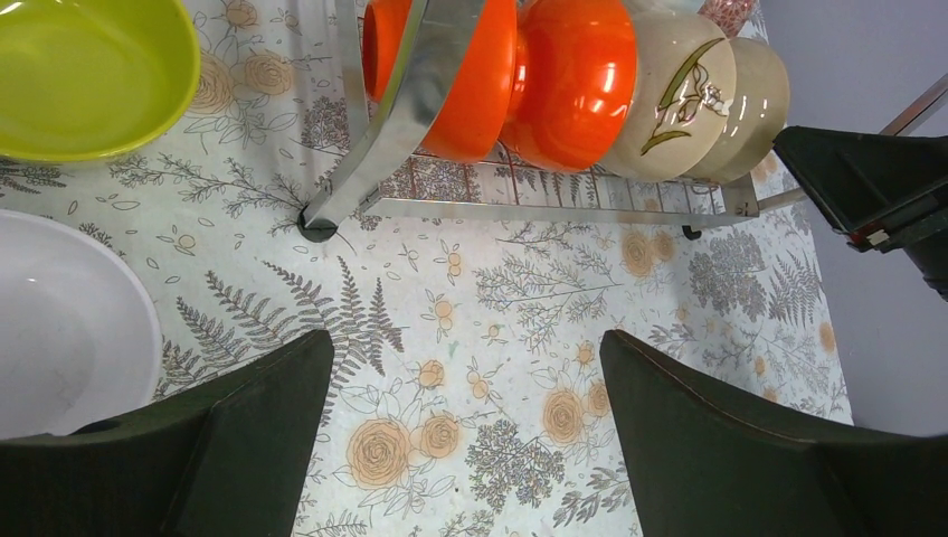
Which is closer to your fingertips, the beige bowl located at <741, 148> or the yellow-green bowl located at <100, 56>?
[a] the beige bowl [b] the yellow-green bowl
[b] the yellow-green bowl
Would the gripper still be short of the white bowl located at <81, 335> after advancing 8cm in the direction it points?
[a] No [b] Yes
[a] No
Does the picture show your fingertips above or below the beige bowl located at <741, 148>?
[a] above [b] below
[b] below
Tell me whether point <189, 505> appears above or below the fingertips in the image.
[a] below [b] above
[a] below
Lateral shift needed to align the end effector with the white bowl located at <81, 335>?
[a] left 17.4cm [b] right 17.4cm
[a] left 17.4cm
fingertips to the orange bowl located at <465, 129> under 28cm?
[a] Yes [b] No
[a] Yes
